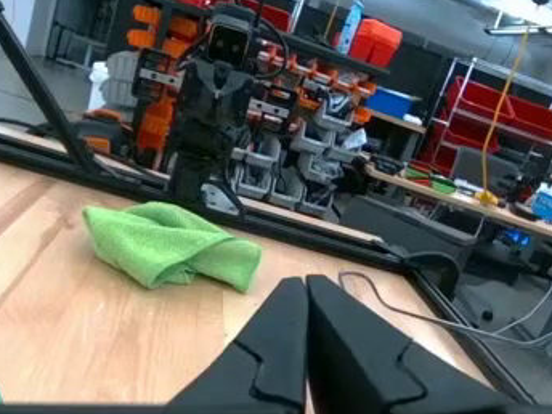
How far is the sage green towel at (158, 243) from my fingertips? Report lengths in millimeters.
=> 432 mm
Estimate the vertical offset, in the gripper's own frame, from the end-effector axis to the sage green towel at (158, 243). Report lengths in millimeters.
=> 163 mm down
